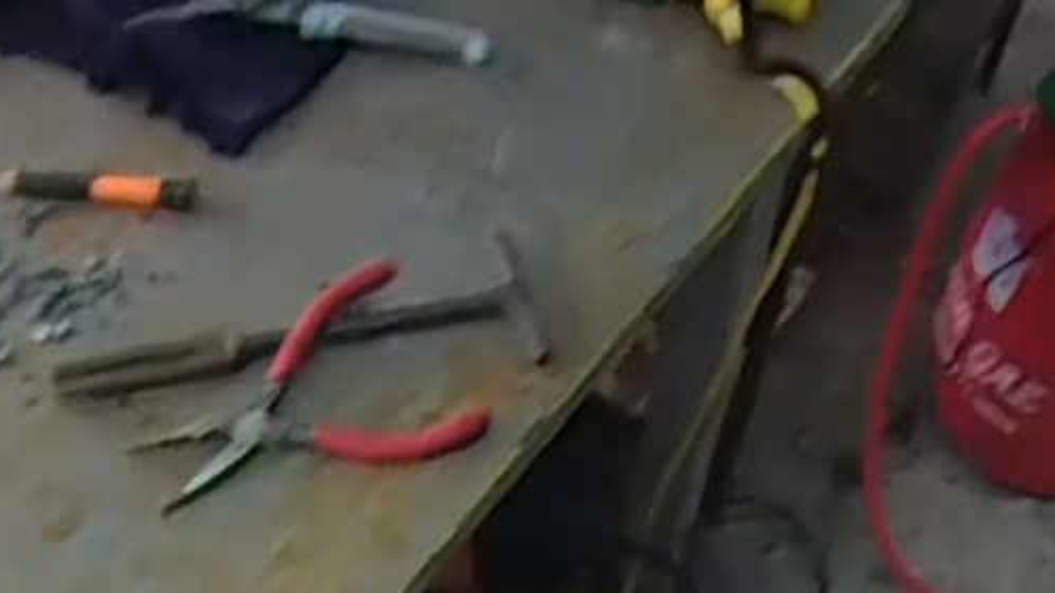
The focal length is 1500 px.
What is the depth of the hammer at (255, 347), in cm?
69.8
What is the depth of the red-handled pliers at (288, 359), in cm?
67.3
